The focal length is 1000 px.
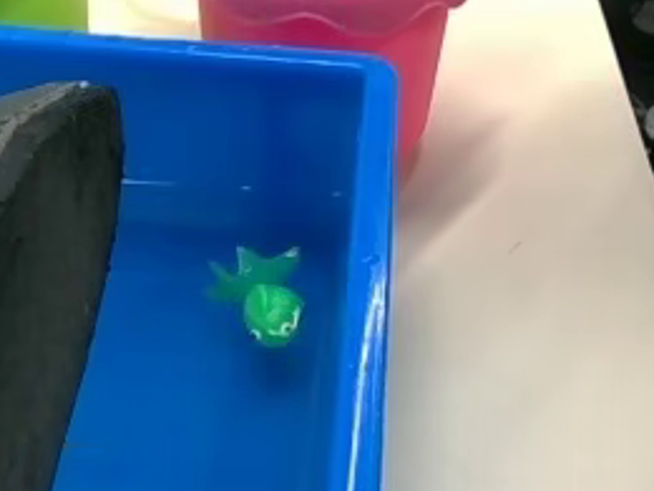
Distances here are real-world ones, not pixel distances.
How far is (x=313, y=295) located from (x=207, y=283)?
0.034 meters

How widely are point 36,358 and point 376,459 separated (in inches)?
5.20

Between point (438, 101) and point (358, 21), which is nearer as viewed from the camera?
point (358, 21)

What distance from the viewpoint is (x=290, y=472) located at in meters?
0.261

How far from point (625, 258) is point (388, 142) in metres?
0.136

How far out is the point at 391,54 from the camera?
336mm

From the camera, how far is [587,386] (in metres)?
0.313

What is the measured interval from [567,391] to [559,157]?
13.1 cm

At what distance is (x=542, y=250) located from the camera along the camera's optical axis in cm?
36.5

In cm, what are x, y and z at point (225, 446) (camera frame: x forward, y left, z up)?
(26.5, 2.6, -5.2)

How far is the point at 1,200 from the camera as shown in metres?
0.068

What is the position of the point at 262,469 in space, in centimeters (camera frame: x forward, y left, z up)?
(26.1, 1.6, -5.7)

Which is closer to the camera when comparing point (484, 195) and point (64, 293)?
point (64, 293)

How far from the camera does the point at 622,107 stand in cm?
43.6

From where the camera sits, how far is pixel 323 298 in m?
0.312

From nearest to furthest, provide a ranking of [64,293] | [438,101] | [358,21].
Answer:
[64,293] < [358,21] < [438,101]

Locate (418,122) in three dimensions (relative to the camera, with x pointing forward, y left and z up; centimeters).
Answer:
(37.3, -3.5, 4.7)

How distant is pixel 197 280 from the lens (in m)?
0.316

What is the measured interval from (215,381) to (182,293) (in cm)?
3.9

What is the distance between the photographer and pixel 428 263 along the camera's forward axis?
0.356 m

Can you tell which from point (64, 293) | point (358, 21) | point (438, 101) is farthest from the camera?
point (438, 101)

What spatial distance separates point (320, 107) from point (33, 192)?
232 mm
